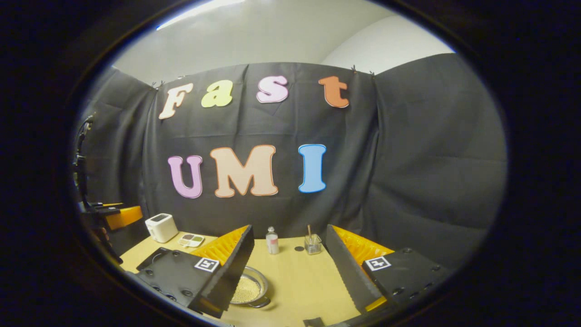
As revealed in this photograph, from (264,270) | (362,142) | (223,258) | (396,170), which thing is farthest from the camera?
(362,142)

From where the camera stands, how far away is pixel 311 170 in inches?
31.13

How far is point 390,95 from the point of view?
0.711m

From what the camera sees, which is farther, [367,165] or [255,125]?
[367,165]

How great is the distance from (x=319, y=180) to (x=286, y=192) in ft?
0.649

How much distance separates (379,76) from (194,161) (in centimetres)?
147.4

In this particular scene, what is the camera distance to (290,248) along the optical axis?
69.2 centimetres

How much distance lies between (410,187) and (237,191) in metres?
0.923

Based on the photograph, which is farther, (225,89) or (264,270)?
(225,89)

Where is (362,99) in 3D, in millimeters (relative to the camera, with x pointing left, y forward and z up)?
(-498, 817, 536)

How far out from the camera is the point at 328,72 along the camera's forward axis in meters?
0.798

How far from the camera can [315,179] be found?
79.7cm

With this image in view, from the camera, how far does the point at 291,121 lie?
76.5cm

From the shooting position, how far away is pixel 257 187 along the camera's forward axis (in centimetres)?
75.9

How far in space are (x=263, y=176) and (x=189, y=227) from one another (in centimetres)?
64.9

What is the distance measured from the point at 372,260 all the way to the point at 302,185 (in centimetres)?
72.9

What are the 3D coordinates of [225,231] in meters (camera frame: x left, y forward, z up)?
(0.405, 0.760, -0.453)

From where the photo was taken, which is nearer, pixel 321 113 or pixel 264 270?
pixel 264 270

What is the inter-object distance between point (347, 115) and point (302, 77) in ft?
1.303

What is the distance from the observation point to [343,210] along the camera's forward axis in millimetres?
861

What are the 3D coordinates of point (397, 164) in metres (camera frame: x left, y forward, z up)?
(-0.598, 0.657, 0.018)

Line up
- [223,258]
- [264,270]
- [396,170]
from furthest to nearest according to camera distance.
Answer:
[396,170]
[264,270]
[223,258]

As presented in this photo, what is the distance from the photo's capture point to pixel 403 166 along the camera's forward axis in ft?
2.023
